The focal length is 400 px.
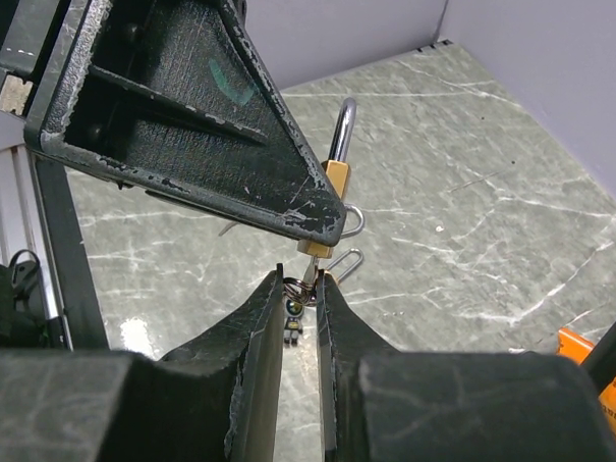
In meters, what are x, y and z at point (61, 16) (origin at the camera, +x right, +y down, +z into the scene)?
(-0.067, -0.058, 0.109)

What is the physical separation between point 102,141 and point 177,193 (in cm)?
2.6

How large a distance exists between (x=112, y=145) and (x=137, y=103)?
1.4cm

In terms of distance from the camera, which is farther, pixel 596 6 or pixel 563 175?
pixel 563 175

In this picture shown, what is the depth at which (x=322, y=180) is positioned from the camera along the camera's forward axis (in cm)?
12.2

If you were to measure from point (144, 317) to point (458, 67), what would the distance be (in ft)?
2.148

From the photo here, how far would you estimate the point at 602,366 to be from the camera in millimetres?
280

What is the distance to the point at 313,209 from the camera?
12.2 cm

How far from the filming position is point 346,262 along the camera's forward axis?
1.676ft

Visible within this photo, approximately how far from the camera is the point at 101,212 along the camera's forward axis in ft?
1.753

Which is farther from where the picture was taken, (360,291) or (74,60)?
(360,291)

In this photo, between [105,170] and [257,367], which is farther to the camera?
[105,170]

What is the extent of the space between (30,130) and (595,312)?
592 millimetres

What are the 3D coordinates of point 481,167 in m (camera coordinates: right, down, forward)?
(0.261, -0.095, 0.597)

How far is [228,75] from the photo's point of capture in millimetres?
120

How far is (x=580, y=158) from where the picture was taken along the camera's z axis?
0.611 meters

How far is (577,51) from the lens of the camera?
559 millimetres

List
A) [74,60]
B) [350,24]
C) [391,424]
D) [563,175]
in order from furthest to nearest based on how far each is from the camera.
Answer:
[350,24]
[563,175]
[74,60]
[391,424]

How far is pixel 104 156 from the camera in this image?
0.114 meters

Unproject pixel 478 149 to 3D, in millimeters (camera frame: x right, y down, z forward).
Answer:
(265, -127, 617)

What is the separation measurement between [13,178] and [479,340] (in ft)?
2.116

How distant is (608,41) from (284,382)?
1.961 feet

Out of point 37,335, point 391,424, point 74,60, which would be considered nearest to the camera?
point 391,424
